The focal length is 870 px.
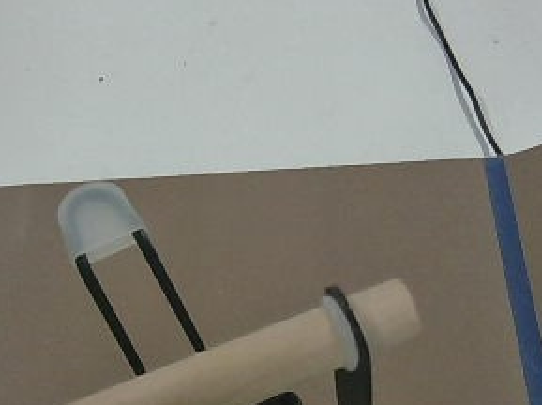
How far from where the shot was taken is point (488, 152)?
572 millimetres

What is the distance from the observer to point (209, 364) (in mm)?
176

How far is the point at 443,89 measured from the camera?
1.994 ft

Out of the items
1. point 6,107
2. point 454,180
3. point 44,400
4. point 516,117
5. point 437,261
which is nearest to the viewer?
point 44,400

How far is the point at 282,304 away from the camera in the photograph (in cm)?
39.2

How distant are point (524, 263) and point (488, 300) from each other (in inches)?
1.04

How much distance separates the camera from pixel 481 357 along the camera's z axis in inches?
14.51

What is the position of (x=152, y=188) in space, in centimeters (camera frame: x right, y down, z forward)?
(-5.9, -0.7, 43.9)

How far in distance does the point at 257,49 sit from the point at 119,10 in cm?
11.9

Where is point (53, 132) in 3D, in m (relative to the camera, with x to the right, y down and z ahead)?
(-0.150, -0.048, 0.613)

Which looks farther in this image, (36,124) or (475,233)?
(36,124)

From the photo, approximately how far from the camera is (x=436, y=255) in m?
0.40

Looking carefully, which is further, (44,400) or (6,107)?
(6,107)

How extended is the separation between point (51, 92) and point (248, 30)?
150mm

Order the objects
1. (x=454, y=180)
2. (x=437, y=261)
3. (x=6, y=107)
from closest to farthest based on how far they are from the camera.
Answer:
(x=437, y=261)
(x=454, y=180)
(x=6, y=107)

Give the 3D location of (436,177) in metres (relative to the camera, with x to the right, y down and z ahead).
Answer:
(0.081, -0.012, 0.429)

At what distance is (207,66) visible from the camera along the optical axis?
25.21 inches

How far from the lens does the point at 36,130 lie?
0.61 meters

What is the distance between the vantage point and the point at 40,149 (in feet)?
1.98

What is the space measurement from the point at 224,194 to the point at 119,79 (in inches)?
9.42

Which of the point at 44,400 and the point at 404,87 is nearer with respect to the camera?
the point at 44,400

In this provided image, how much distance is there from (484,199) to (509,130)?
0.18 metres

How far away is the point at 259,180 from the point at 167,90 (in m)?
0.21
